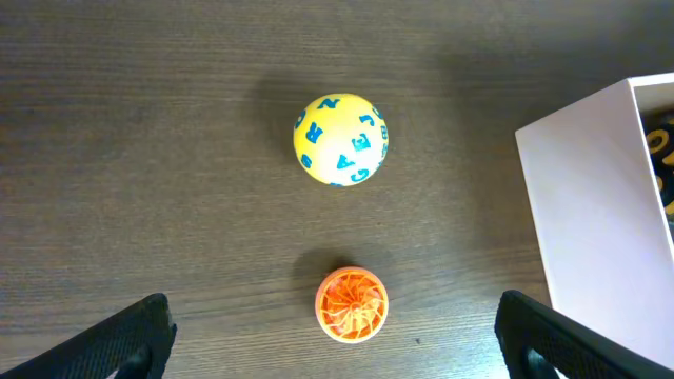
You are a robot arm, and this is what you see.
> Turn the image upside down: which of the orange disc or the yellow ball would now appear lower?
the yellow ball
> Rotating the picture 90 degrees counterclockwise, which would sit farther left, the orange disc or the yellow ball?
the yellow ball
